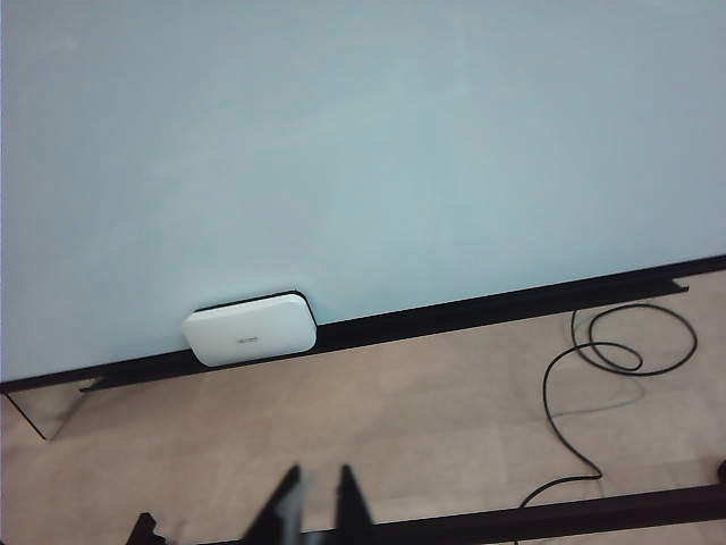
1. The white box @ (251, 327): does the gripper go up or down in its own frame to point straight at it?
Down.
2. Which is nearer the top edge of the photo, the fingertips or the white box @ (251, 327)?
The white box @ (251, 327).
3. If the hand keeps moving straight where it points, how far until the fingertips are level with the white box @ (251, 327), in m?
0.335 meters.
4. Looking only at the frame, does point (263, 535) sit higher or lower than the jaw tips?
Lower.
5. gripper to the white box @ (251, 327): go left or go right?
Left.
